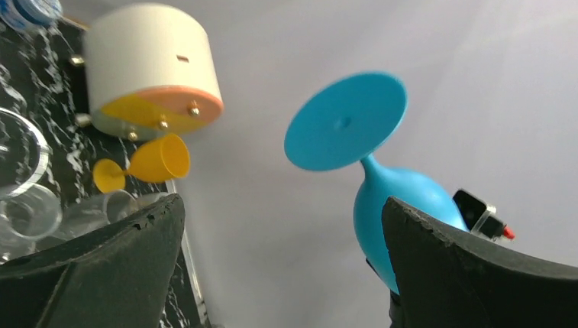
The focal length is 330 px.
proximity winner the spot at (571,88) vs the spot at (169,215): spot at (169,215)
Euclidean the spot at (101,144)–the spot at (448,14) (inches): 29.8
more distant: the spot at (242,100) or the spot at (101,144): spot at (242,100)
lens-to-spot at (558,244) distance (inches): 24.0
